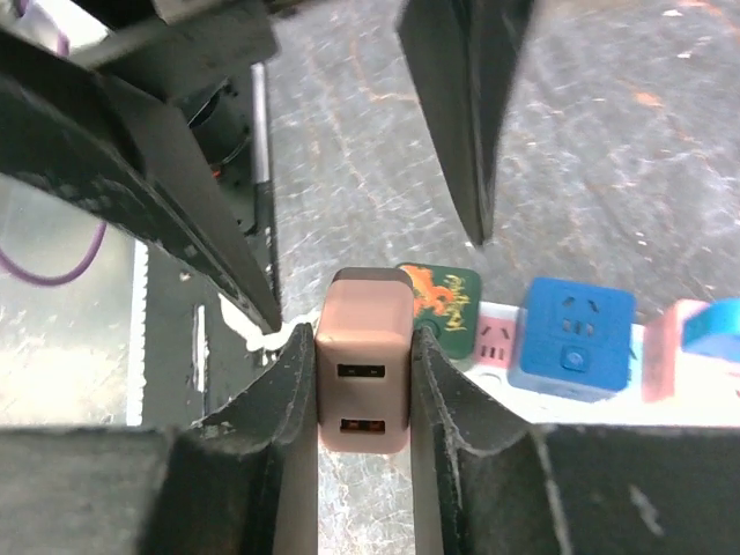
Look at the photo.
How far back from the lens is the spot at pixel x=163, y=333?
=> 42.1 cm.
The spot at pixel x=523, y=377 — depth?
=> 29.2 cm.
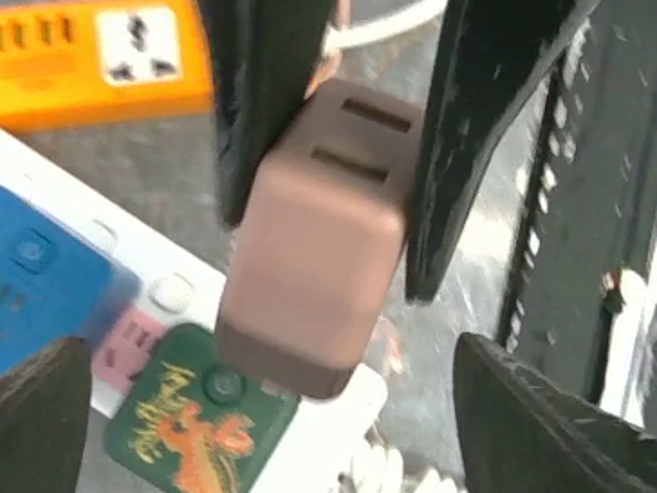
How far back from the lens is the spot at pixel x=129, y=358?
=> 33.1 cm.
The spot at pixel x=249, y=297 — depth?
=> 13.1 cm.
